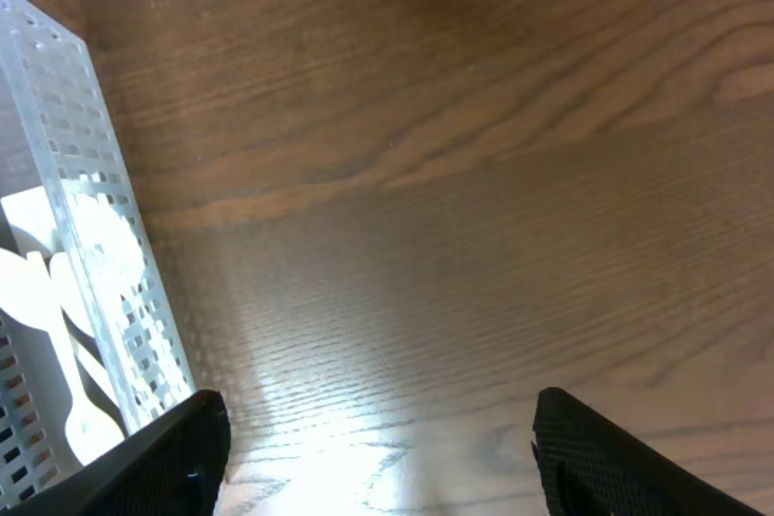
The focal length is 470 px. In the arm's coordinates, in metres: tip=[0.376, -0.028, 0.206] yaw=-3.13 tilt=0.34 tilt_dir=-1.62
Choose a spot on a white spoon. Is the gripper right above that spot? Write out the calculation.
White spoon: at (15, 277)
Going straight down, the gripper lands at: (367, 278)
Error right in the image ≈ -0.223 m
Error up in the image ≈ 0.003 m
Image right, in the arm's axes = (cos(yaw), sin(yaw)) = (cos(-3.13), sin(-3.13)) = (-1.000, -0.012)
Image up, in the arm's axes = (-sin(yaw), cos(yaw)) = (0.012, -1.000)
Move = error right × image right + error up × image up = -0.223 × (-1.000, -0.012) + 0.003 × (0.012, -1.000) = (0.223, 0.000) m
New position = tip + move = (0.376, -0.028) + (0.223, 0.000) = (0.599, -0.028) m
Distance to move = √(0.223² + 0.000²) = 0.223 m
Lined up (within 0.02 m)? 0.223 ≥ 0.02, so no
